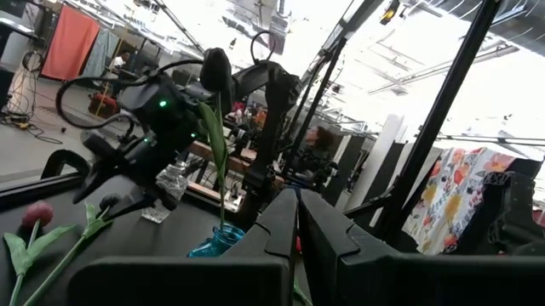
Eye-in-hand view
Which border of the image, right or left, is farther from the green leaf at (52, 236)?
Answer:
right
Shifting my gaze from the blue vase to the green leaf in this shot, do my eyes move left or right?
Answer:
left
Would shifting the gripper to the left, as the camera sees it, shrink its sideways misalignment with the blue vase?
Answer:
yes
